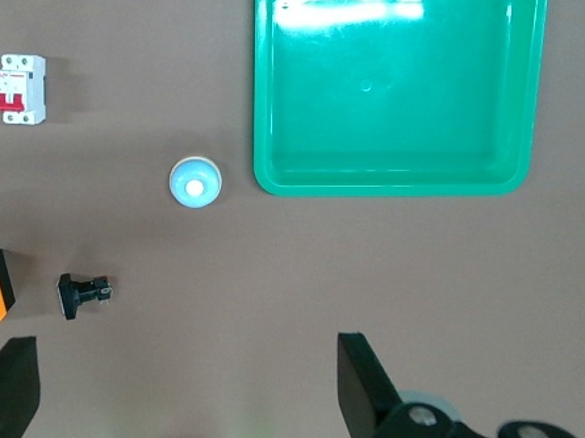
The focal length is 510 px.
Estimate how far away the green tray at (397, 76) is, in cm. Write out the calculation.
True size ~ 33.2 cm
Opposite edges: (255, 81), (538, 81)
Apparent size = 538 - 255 = 283 px
Distance = focal length * true size / apparent size = 510 * 33.2 / 283 = 59.8 cm
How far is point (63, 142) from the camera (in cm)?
63.0
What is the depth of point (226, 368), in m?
0.69
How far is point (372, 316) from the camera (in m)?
0.68
